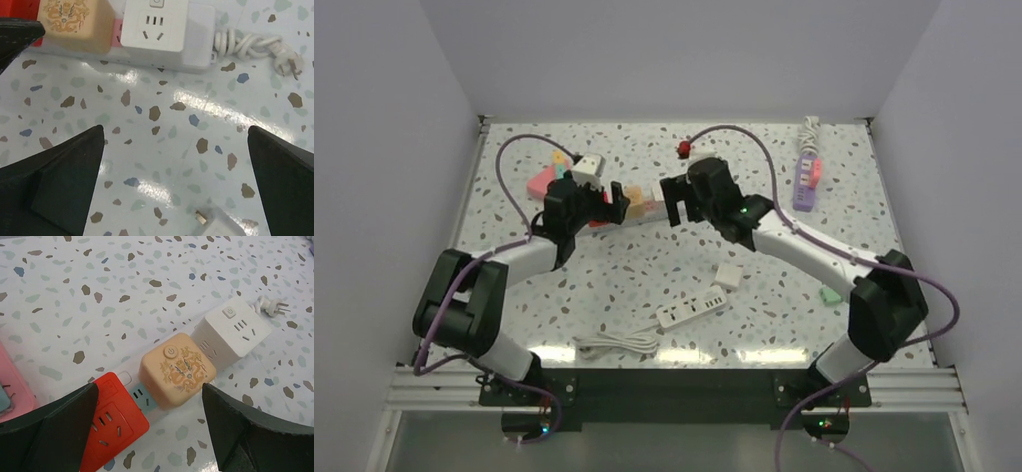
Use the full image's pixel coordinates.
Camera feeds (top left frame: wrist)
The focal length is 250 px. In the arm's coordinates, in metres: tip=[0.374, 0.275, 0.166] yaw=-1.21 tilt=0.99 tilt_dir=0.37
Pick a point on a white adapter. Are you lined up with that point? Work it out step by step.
White adapter: pixel (221, 234)
Where the gripper would land if it went straight down: (178, 131)
Gap right in the picture ~ 0.047 m
Gap up in the picture ~ -0.111 m
Picture right, in the arm's axes = (cos(yaw), sin(yaw)) = (cos(-1.21), sin(-1.21)) = (0.353, -0.936)
Picture up, in the arm's axes = (-sin(yaw), cos(yaw)) = (0.936, 0.353)
Move = gap right * picture right + gap up * picture up = 0.047 * (0.353, -0.936) + (-0.111) * (0.936, 0.353) = (-0.087, -0.083) m
Goal = tip + move = (0.374, 0.275) + (-0.087, -0.083) = (0.287, 0.192) m
Length of the move = sqrt((-0.087)**2 + (-0.083)**2) = 0.120 m
Lined up (within 0.02 m)? 0.120 >= 0.02, so no
